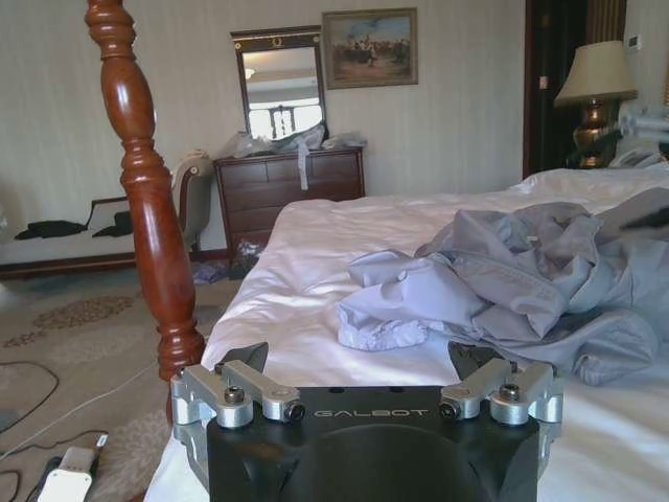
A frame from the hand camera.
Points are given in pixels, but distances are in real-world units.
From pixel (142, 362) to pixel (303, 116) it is 8.3 feet.
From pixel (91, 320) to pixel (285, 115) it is 7.3 feet.
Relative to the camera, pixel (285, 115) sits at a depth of 11.9 feet.
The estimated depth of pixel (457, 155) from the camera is 12.6 feet.
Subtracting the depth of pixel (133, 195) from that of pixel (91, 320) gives 5.7 feet.
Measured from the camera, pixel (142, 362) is 6.2 feet away.
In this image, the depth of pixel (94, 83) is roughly 11.4 feet.
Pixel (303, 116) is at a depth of 11.9 feet.
